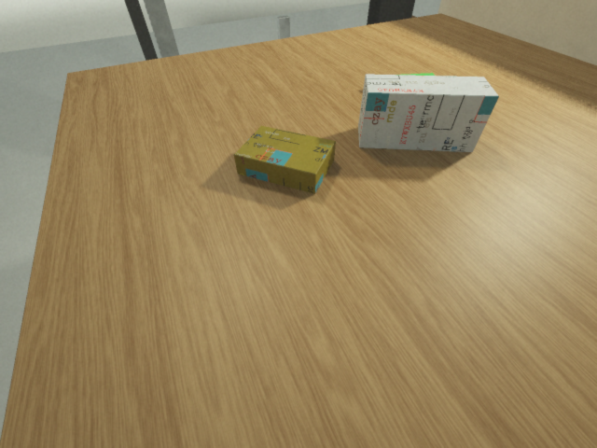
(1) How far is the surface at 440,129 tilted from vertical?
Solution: 0 degrees
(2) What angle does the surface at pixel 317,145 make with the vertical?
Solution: 90 degrees
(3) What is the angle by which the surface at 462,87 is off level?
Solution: 0 degrees
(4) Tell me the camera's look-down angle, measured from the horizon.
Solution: 47 degrees
